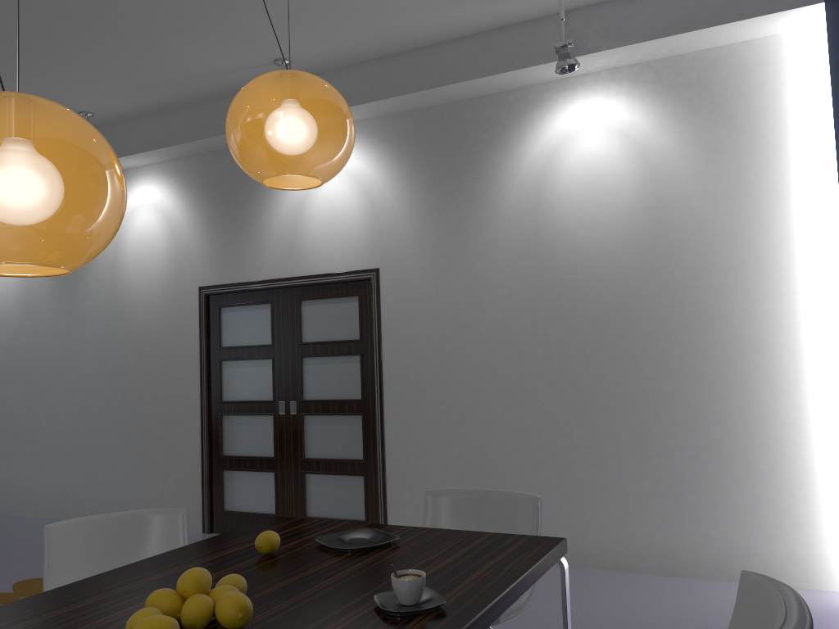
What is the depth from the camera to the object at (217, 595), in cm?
165.1
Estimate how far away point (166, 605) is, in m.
1.567
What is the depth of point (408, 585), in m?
1.657
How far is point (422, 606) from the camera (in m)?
1.669
